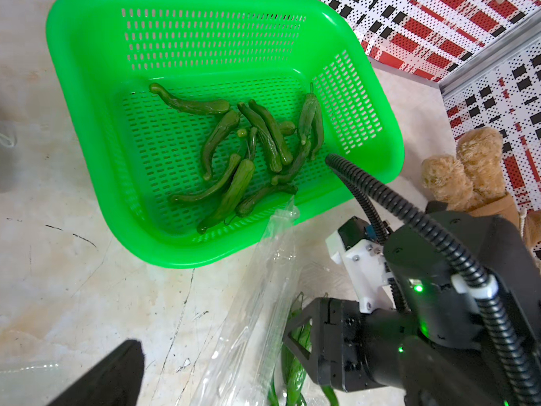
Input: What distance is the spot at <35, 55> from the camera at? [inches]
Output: 11.7 in.
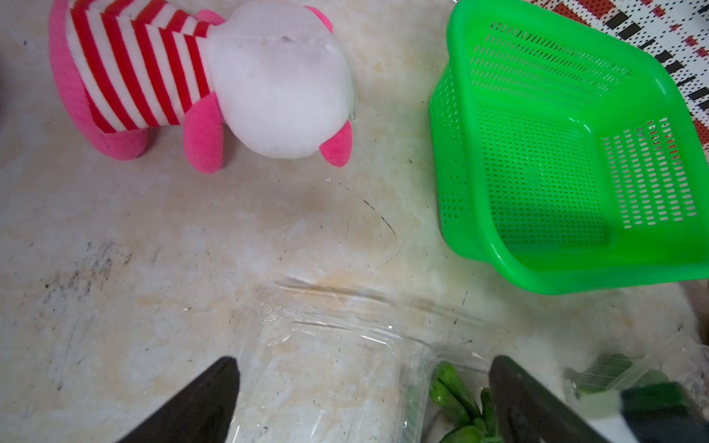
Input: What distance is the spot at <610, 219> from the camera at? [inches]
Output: 15.0 in.
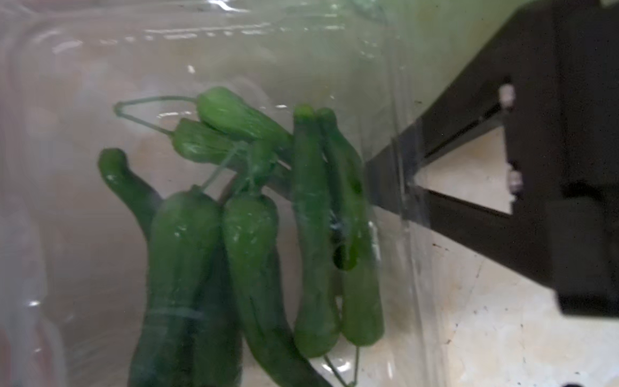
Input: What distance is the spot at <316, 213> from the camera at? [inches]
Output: 5.2 in.
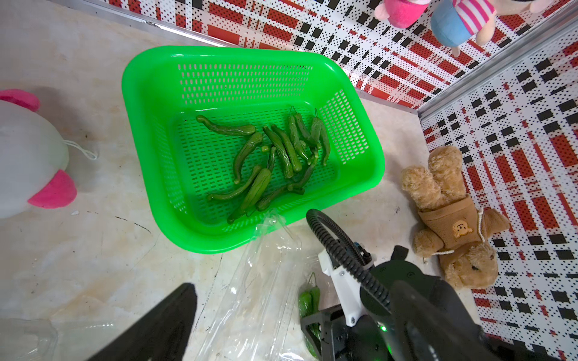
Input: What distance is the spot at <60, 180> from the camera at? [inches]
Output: 8.9 in.
